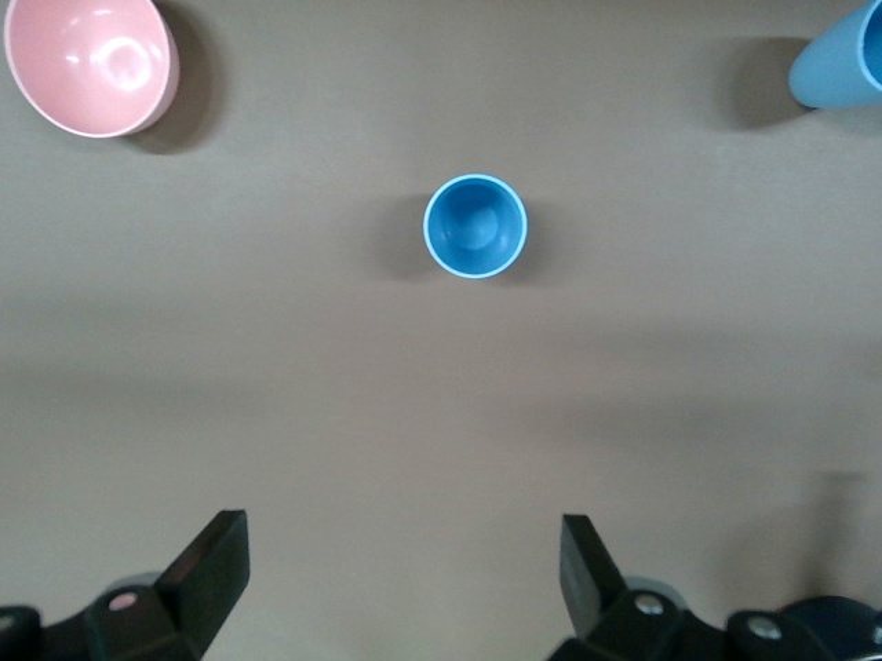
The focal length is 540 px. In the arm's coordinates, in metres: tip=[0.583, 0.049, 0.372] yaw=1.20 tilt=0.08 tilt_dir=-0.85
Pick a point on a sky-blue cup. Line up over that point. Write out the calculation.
Sky-blue cup: at (476, 214)
Spot straight below the gripper: (443, 322)
Gap right in the image ~ 0.032 m
Gap up in the image ~ 0.106 m
Image right, in the arm's axes = (cos(yaw), sin(yaw)) = (cos(1.20), sin(1.20)) = (0.362, 0.932)
Image up, in the arm's axes = (-sin(yaw), cos(yaw)) = (-0.932, 0.362)
Move = gap right * image right + gap up * image up = 0.032 * (0.362, 0.932) + 0.106 * (-0.932, 0.362) = (-0.087, 0.068) m
Goal = tip + move = (0.583, 0.049) + (-0.087, 0.068) = (0.496, 0.117) m
Distance to move = sqrt((-0.087)**2 + 0.068**2) = 0.110 m
Lined up before moving (within 0.02 m)? 0.110 >= 0.02, so no
